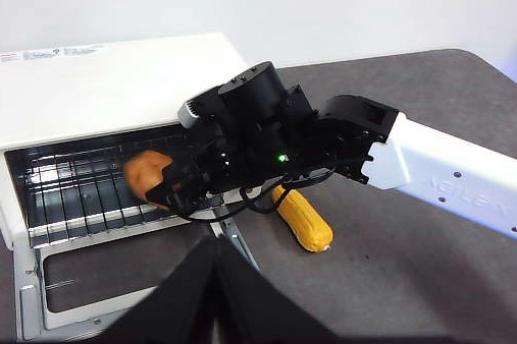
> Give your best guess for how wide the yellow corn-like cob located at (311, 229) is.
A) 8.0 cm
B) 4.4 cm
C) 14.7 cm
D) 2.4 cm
B)
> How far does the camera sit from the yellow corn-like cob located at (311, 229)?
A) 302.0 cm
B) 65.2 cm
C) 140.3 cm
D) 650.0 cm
B)
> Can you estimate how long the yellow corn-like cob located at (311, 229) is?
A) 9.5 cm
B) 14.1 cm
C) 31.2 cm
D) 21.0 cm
A)
